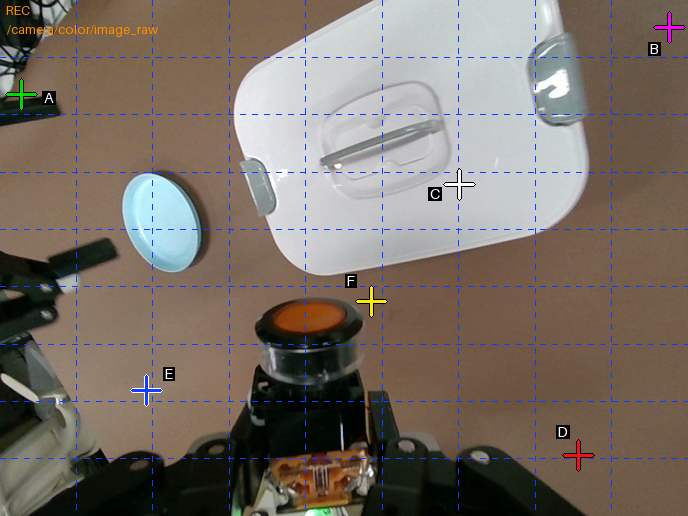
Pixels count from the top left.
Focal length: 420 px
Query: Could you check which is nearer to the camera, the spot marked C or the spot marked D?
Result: spot marked C
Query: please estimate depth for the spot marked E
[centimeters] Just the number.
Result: 98.5
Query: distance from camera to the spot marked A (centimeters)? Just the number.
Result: 83.2
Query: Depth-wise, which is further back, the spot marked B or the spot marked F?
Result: spot marked F
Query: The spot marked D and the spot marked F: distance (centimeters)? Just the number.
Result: 36.6
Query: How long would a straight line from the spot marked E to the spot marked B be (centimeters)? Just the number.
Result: 112.0
